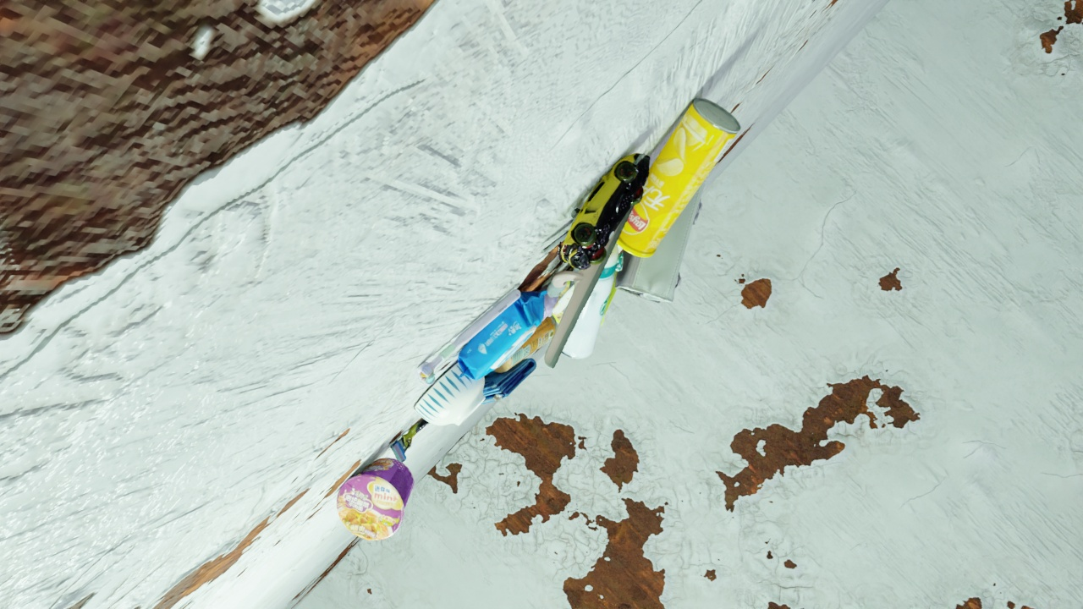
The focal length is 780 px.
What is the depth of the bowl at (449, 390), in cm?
116.1
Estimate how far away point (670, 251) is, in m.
1.172
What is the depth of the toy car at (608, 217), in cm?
88.8
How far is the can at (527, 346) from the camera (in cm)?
125.4
